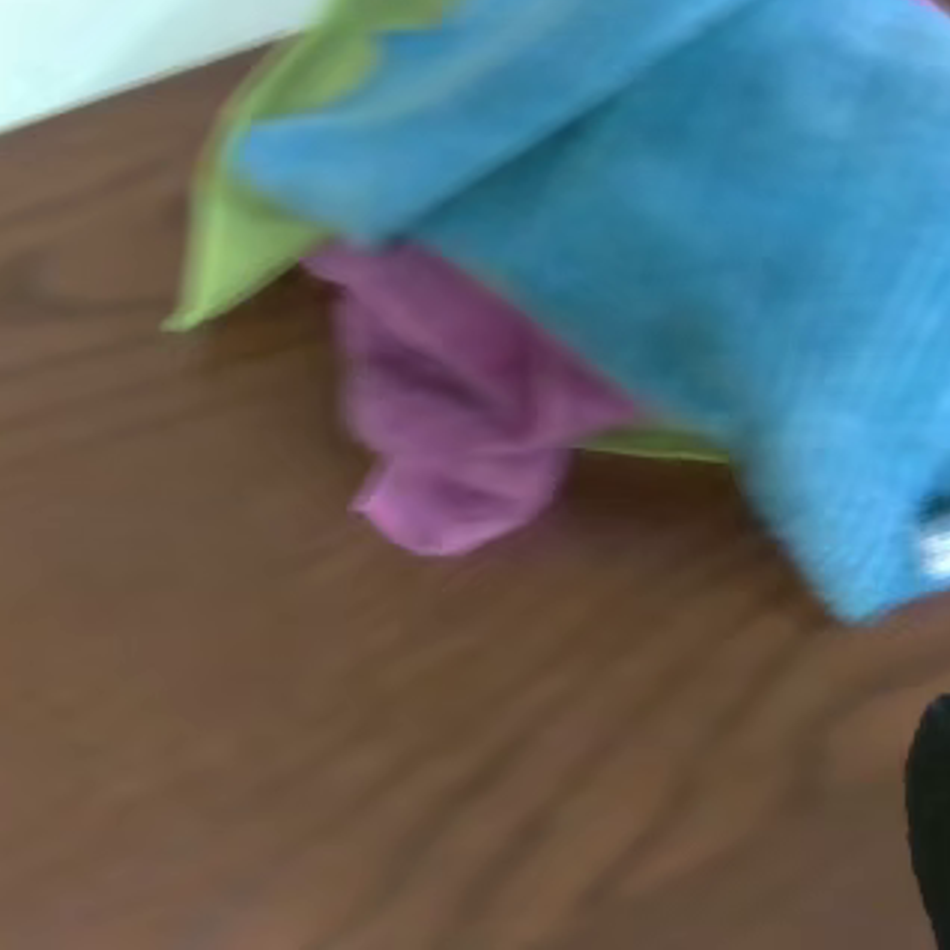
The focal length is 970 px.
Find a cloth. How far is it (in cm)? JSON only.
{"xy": [757, 183], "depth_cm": 26.2}
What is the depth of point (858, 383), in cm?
26.1
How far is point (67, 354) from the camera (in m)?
0.350
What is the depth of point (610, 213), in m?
0.269
